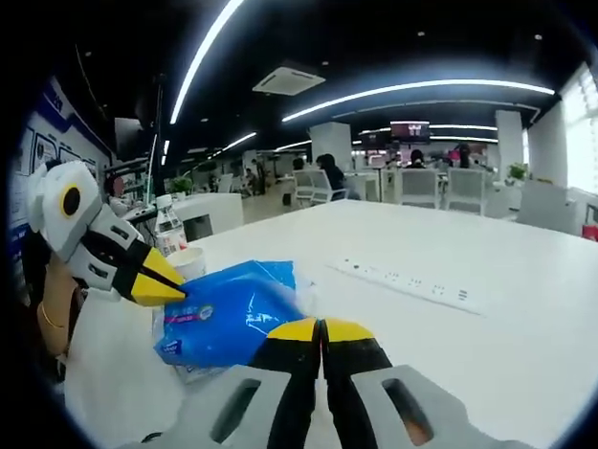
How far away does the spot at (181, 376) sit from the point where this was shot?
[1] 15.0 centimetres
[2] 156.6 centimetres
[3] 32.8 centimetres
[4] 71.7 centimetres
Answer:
1
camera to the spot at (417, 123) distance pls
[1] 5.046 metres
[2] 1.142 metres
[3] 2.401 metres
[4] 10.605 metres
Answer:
3
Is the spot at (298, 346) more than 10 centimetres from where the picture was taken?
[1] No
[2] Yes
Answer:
1
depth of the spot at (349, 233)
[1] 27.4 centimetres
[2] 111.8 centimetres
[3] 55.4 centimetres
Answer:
3
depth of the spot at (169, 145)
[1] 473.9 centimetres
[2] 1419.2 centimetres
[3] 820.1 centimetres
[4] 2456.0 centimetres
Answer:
1
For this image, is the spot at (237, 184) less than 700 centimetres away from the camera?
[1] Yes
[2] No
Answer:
1
